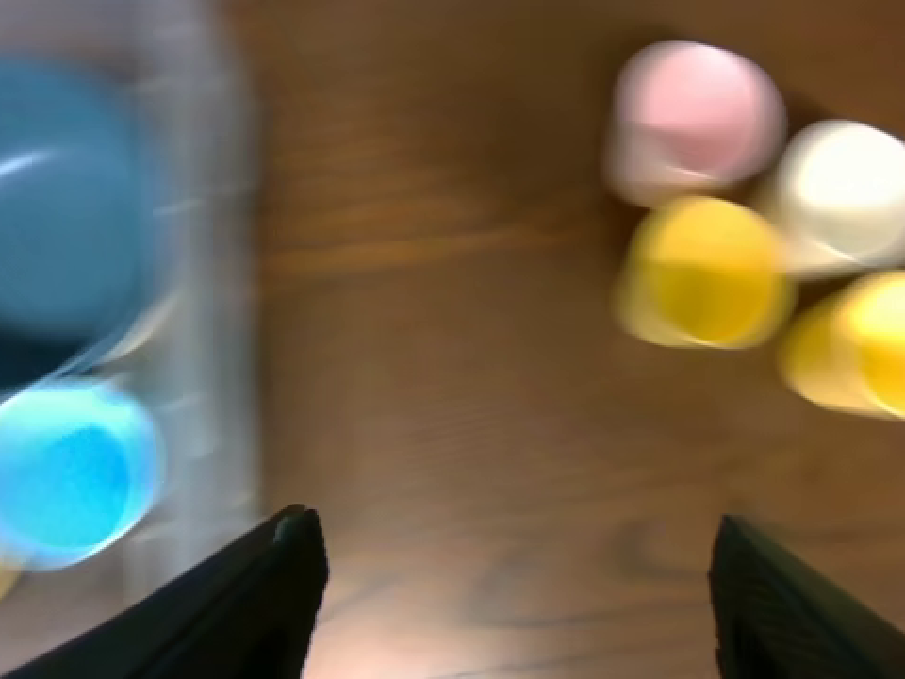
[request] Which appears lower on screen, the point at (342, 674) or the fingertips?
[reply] In the 2D image, the point at (342, 674) appears lower than the fingertips.
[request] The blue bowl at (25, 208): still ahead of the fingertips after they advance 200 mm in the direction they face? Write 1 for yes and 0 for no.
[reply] 1
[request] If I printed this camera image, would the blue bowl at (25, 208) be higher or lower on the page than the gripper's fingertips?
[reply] The blue bowl at (25, 208) is higher in the camera image.
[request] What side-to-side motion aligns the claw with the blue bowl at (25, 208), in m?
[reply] 0.280 m left or so.
